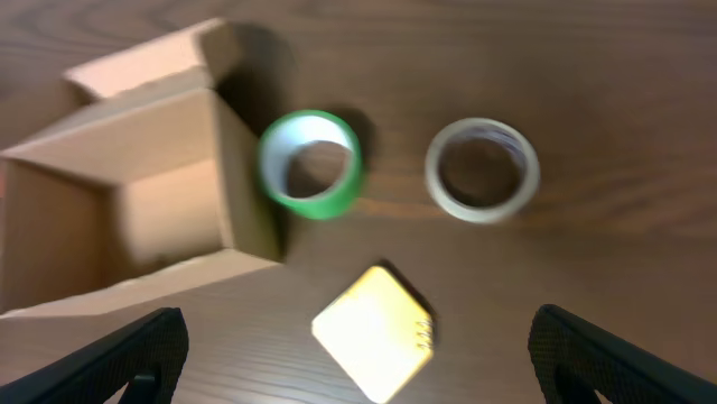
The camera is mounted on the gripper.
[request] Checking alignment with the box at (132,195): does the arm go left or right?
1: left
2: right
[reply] 1
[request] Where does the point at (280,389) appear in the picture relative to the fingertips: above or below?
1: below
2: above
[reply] 1
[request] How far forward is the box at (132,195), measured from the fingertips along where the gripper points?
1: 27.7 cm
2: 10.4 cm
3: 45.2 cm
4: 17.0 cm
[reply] 1
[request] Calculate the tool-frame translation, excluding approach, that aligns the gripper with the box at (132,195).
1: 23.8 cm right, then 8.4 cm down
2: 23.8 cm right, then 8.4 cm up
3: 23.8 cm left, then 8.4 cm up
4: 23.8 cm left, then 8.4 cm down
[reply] 4
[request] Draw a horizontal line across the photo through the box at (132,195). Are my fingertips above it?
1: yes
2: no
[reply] 2
